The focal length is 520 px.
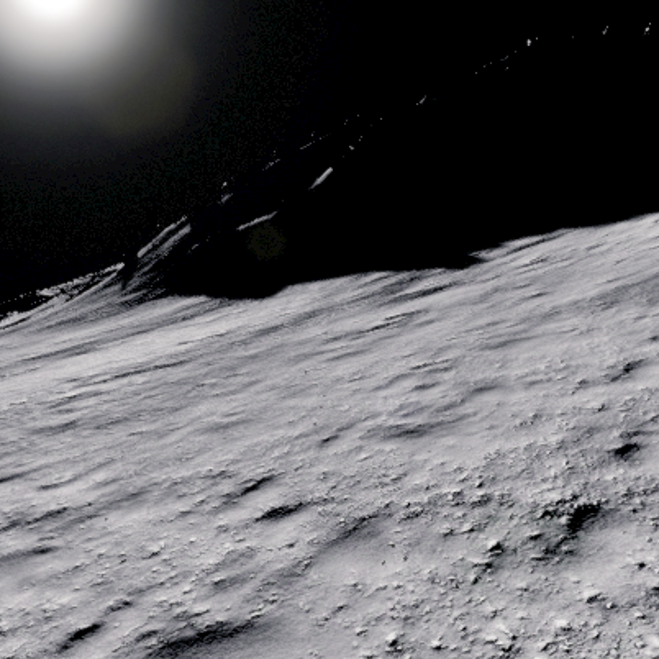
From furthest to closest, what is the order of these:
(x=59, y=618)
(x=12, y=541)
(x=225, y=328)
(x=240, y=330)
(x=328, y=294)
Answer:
(x=328, y=294) > (x=225, y=328) > (x=240, y=330) > (x=12, y=541) > (x=59, y=618)

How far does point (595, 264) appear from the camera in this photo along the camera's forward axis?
15779mm

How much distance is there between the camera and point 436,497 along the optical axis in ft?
19.3

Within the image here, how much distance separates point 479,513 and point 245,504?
304 centimetres

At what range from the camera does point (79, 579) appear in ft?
19.9

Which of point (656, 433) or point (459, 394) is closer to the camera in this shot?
point (656, 433)

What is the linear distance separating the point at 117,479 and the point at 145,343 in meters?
18.2

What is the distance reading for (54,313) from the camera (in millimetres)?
65817

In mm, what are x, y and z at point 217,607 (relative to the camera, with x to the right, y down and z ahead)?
(-1053, 2589, 4969)

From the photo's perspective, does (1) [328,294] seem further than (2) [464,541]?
Yes

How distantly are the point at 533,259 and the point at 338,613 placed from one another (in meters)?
17.3

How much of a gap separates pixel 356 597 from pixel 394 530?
3.18 feet

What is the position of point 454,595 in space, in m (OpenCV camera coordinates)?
(1.02, 2.17, 4.38)

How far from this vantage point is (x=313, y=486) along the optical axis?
6.89m

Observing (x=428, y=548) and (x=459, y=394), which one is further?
(x=459, y=394)

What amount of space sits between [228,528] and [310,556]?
1407 millimetres

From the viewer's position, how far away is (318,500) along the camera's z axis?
6.48 m

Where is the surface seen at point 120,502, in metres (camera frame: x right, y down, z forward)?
(-3.15, 2.60, 7.94)

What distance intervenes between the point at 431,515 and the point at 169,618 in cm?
273

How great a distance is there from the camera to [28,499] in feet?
29.7

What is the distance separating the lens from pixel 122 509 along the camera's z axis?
303 inches

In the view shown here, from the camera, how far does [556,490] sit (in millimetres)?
5435

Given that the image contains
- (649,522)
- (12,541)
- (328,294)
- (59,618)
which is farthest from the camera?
(328,294)
